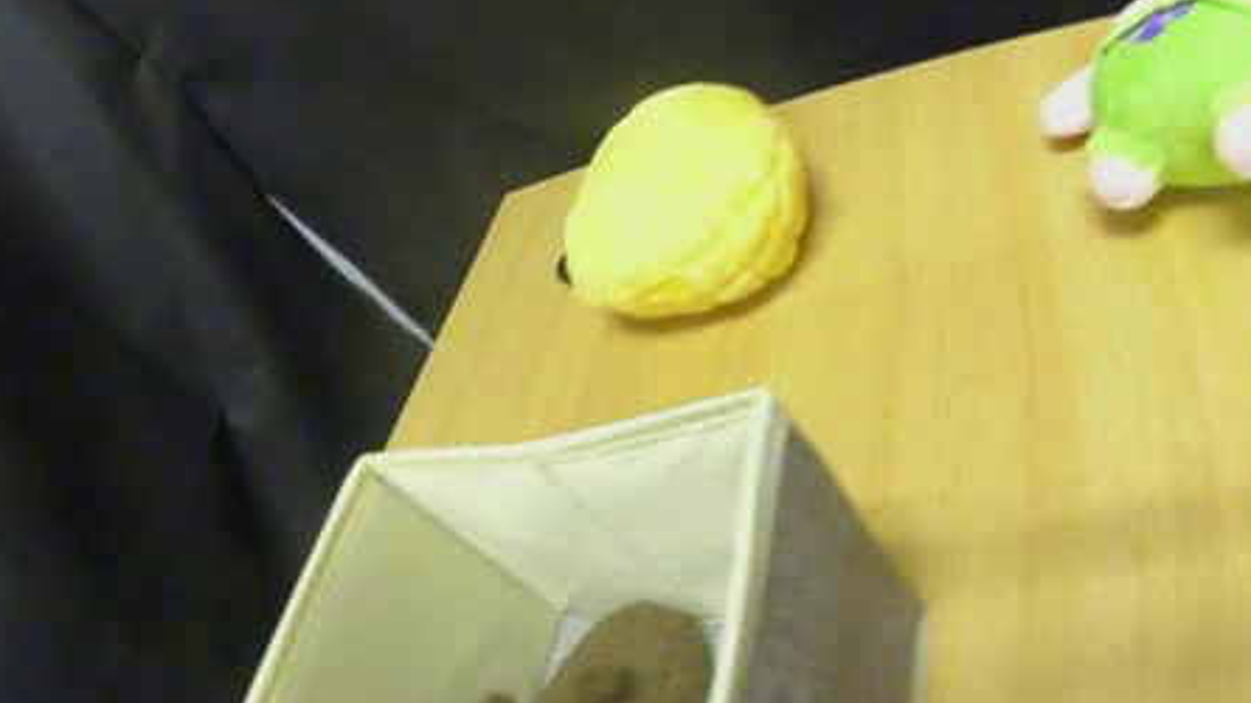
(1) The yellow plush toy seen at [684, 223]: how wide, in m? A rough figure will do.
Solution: 0.14
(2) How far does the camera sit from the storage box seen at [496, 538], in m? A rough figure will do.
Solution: 0.39
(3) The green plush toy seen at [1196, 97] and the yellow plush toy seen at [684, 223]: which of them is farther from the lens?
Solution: yellow plush toy
